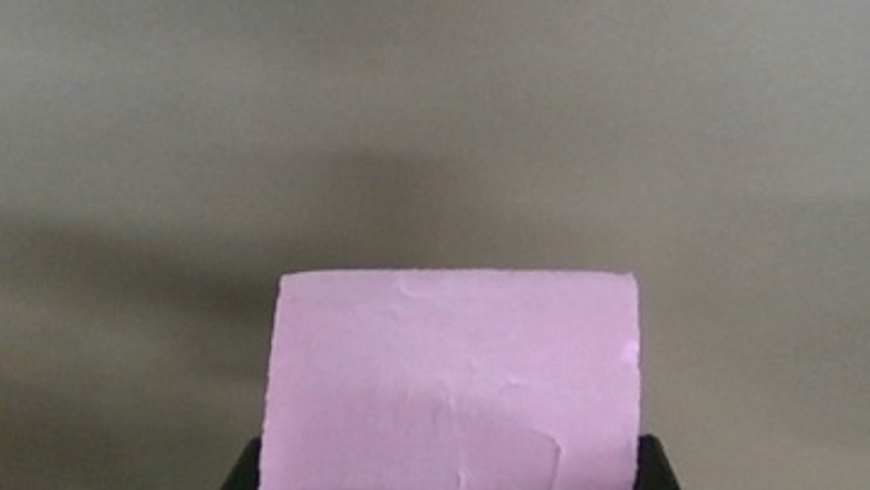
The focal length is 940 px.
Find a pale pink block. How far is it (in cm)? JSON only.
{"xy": [451, 432], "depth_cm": 13.9}
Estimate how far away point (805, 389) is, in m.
0.306
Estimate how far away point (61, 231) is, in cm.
32.2
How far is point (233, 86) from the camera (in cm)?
29.9
